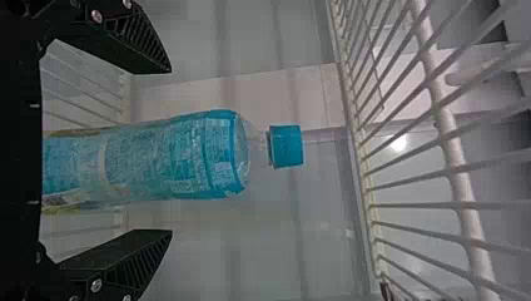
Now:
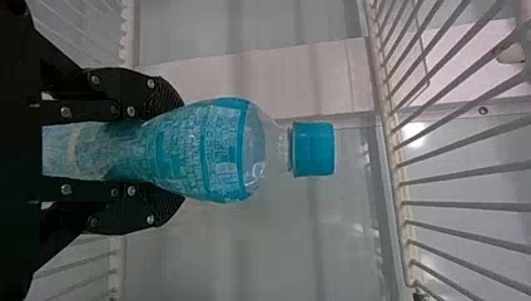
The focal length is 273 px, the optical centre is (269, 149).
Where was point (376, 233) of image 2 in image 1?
[350, 234]
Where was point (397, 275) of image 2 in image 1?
[367, 267]
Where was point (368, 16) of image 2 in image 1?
[339, 45]
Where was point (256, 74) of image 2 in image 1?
[243, 95]
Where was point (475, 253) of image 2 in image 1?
[430, 247]
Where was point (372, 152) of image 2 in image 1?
[345, 163]
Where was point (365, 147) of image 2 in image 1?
[339, 158]
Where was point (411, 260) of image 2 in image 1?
[378, 254]
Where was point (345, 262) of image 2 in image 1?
[323, 259]
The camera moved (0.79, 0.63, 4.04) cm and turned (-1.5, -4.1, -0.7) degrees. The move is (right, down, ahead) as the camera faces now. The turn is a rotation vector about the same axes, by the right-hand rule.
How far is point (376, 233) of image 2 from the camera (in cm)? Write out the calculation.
Match in image 1: (350, 234)
Lens distortion: small
Without the rotation = (350, 234) rotated by (1.5, 4.1, 0.7) degrees = (370, 229)
Shift in x = 370 − 376 = -6 px, too small to triangulate
Estimated depth ≈ 27.6 cm
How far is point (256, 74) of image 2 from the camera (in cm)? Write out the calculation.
Match in image 1: (243, 95)
Lens distortion: small
Without the rotation = (243, 95) rotated by (1.5, 4.1, 0.7) degrees = (263, 88)
Shift in y = 88 − 74 = 14 px
Pixels from centre = 88 − 149 = -61 px
Depth = (focal length × move down − pixels from centre × move ahead) / shift = (273 × 0.63 − (-61) × 4.04) / 14 = (171.99 − (-246.44)) / 14 = 418.43 / 14 = 29.9 cm
